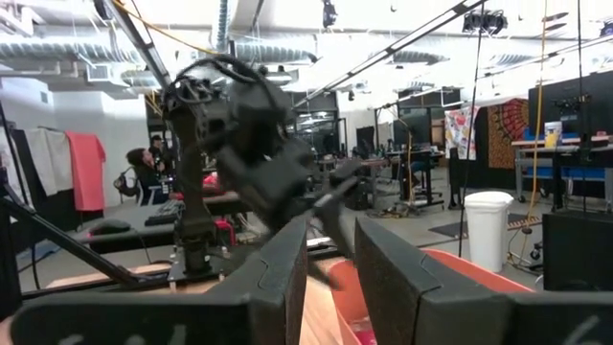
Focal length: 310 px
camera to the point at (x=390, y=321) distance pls 0.074 m
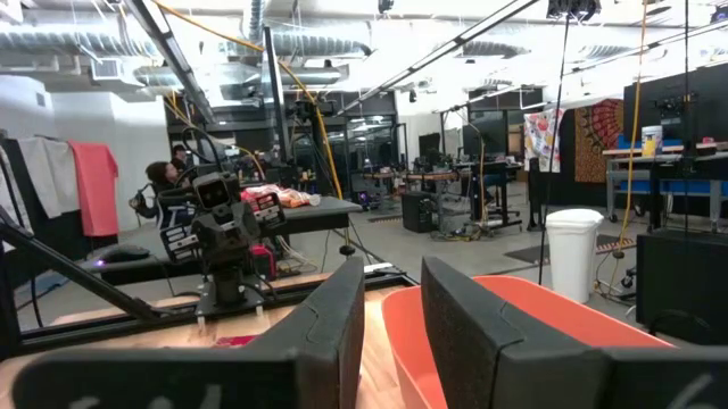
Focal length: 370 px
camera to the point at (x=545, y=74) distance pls 5.174 m
